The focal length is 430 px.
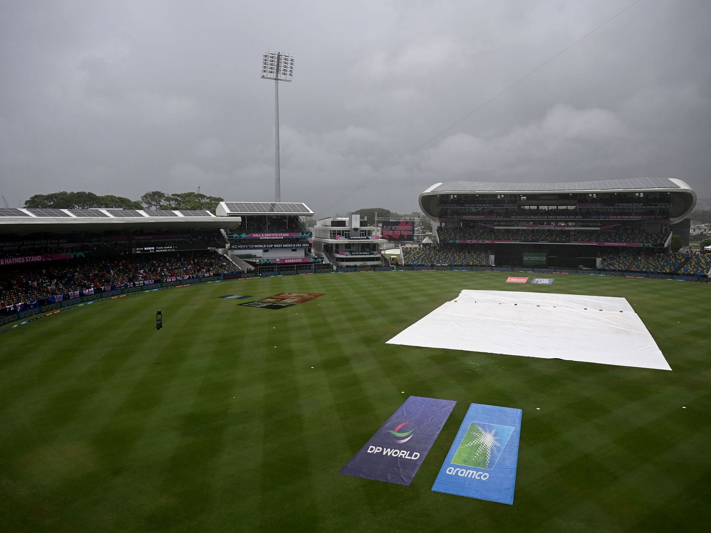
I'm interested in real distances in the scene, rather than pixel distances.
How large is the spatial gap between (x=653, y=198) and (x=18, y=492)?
260 ft

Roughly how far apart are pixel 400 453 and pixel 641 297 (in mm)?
37209

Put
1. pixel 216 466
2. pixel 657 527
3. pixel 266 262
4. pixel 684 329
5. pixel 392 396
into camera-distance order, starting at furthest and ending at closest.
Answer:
pixel 266 262 > pixel 684 329 > pixel 392 396 > pixel 216 466 > pixel 657 527

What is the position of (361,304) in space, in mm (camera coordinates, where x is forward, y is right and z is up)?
(37194, 495, -3261)

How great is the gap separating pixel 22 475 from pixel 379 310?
25.4m

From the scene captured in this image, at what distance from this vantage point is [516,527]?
33.5 feet

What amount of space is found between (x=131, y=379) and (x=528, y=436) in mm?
16698

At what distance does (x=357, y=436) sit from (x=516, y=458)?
16.3 ft

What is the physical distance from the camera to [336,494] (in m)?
11.4

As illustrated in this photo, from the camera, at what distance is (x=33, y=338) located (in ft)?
88.3

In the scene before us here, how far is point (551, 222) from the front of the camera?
7112cm

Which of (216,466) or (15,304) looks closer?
(216,466)

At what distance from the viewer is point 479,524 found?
10391 millimetres

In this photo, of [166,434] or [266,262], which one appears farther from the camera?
[266,262]

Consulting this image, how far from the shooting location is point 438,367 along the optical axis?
21060 millimetres

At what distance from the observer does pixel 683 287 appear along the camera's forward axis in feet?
155

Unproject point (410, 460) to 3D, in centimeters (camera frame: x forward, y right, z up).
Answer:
(1306, 167, -586)

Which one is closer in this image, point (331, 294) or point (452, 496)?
point (452, 496)

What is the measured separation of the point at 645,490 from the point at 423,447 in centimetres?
594

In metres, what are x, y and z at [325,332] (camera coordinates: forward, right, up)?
(27.56, -1.92, -4.23)

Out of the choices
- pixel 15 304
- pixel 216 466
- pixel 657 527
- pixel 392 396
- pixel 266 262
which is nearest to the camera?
pixel 657 527

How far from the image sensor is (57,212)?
44.7 m

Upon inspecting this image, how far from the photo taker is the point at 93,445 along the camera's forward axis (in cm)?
1379
